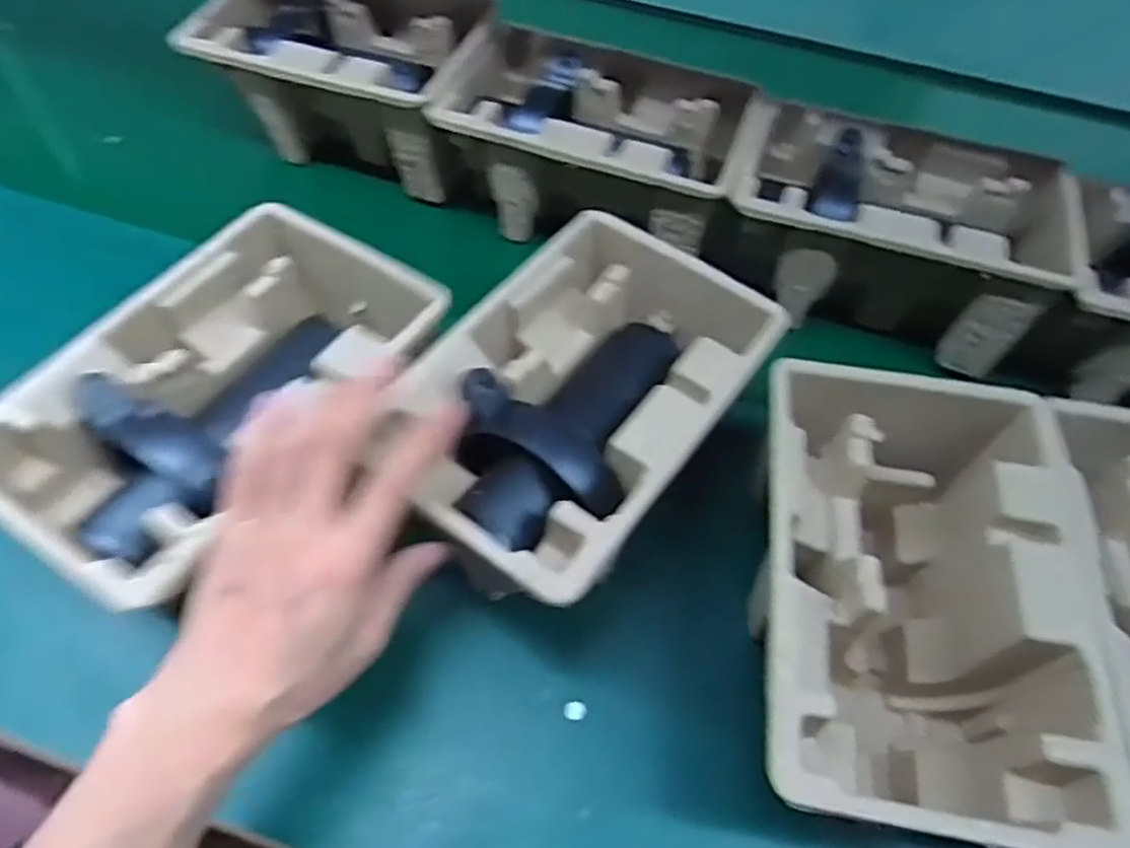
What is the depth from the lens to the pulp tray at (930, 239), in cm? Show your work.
Opposite edges: (730, 199), (1079, 281)
Physical span across the line of sight ≈ 26.3 cm
Span in the image = √((1079 − 730)² + (281 − 199)²) = 359 px
Focal length ≈ 740 px
Distance from the camera = focal length × physical span ÷ span in the image = 740 × 26.3 ÷ 359 = 54.2 cm
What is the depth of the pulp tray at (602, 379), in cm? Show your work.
Opposite edges: (711, 265), (475, 583)
Physical span across the line of sight ≈ 22.2 cm
Span in the image = √((711 − 475)² + (583 − 265)²) = 396 px
Distance from the camera = focal length × physical span ÷ span in the image = 740 × 22.2 ÷ 396 = 41.5 cm
